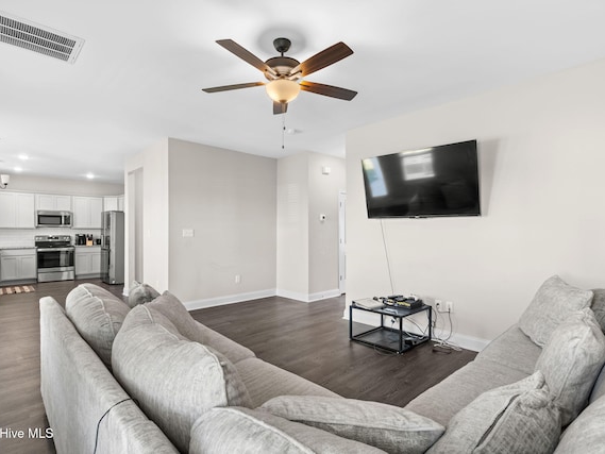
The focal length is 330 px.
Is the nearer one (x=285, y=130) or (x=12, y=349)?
(x=12, y=349)

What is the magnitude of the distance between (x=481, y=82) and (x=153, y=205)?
4757 mm

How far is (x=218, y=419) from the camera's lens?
0.75m

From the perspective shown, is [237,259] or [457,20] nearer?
[457,20]

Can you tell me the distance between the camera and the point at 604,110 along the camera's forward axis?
9.09 ft

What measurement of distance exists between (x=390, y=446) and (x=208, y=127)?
4.30 meters

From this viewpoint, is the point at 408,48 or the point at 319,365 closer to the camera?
the point at 408,48

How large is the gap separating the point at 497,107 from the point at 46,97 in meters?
4.55

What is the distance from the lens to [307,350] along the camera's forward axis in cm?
344

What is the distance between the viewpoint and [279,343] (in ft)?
11.9

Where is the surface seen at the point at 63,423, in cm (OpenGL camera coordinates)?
(-107, -88, -146)

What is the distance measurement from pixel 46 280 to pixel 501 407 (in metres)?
9.53

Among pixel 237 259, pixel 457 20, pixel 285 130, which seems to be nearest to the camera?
pixel 457 20

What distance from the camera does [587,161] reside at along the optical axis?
2.84 metres

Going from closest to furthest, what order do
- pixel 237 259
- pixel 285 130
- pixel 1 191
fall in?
pixel 285 130 < pixel 237 259 < pixel 1 191

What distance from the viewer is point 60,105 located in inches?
140

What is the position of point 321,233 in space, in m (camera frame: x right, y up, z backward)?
(0.34, -0.11, -5.92)

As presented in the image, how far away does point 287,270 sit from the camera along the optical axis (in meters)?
6.07

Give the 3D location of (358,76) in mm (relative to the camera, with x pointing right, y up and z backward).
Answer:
(502, 1353, -2968)

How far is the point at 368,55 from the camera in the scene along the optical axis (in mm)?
2654

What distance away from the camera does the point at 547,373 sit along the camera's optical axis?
127 cm

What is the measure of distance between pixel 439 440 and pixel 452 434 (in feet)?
0.12

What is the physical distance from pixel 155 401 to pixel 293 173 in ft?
17.3
